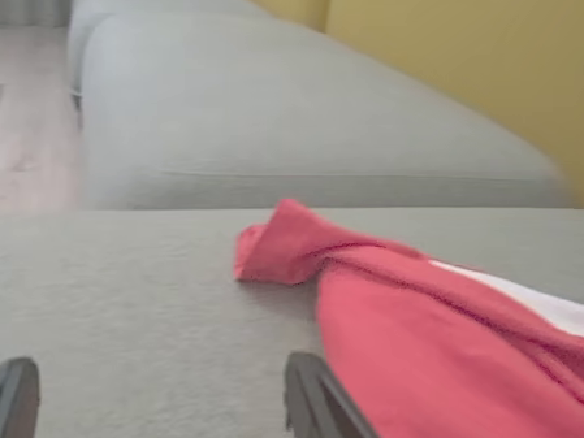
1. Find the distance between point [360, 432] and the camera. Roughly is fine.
3 inches
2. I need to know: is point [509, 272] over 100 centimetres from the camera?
no
